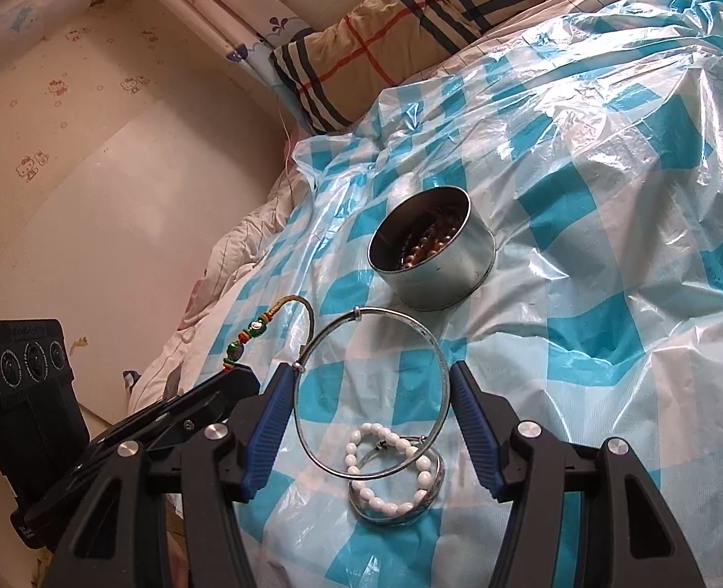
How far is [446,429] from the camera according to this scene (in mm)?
161

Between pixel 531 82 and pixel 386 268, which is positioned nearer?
pixel 386 268

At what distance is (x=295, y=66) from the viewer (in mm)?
849

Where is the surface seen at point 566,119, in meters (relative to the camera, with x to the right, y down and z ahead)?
(0.180, -0.155, 0.206)

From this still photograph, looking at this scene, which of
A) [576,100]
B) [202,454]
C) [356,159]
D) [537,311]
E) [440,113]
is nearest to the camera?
[202,454]

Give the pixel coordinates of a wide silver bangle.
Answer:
(396, 511)

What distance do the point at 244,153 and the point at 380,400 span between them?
1.189 metres

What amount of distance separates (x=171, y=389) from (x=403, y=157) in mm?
621

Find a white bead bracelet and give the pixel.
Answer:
(370, 460)

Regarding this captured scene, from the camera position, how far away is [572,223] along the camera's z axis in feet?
0.538

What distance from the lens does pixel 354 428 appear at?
214 millimetres

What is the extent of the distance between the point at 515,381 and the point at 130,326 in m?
0.921

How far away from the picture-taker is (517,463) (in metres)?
0.062

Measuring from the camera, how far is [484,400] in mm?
86

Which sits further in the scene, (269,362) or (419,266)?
(269,362)

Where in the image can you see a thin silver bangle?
(438, 359)

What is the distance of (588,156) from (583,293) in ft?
0.313

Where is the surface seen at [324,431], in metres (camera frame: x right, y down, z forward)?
(-0.029, 0.106, 0.228)

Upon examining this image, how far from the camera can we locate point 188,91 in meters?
0.957

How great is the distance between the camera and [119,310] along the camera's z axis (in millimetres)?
697
